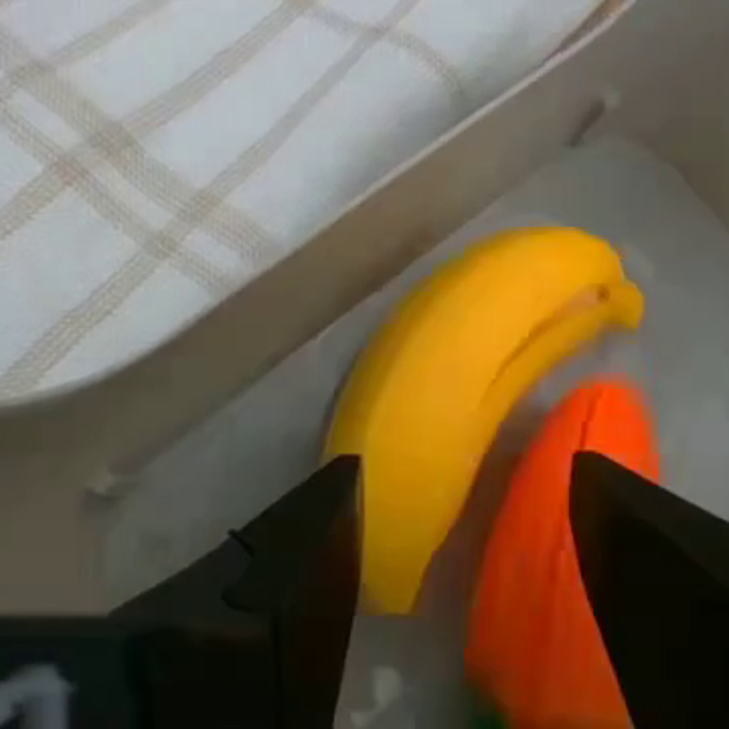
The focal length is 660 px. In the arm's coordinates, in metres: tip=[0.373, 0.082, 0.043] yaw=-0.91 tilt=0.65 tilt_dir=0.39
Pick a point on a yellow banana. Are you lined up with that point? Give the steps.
Yellow banana: pixel (458, 385)
Going straight down, the gripper lands at: (445, 483)
Error right in the image ≈ 0.003 m
Error up in the image ≈ 0.018 m
Image right, in the arm's axes = (cos(yaw), sin(yaw)) = (cos(-0.91), sin(-0.91)) = (0.614, -0.790)
Image up, in the arm's axes = (-sin(yaw), cos(yaw)) = (0.790, 0.614)
Move = error right · image right + error up · image up = 0.003 · (0.614, -0.790) + 0.018 · (0.790, 0.614) = (0.016, 0.009) m
Target = tip + move = (0.373, 0.082) + (0.016, 0.009) = (0.389, 0.091) m
Length of the move = √(0.016² + 0.009²) = 0.018 m
Lined up (within 0.02 m)? 0.018 < 0.02, so yes
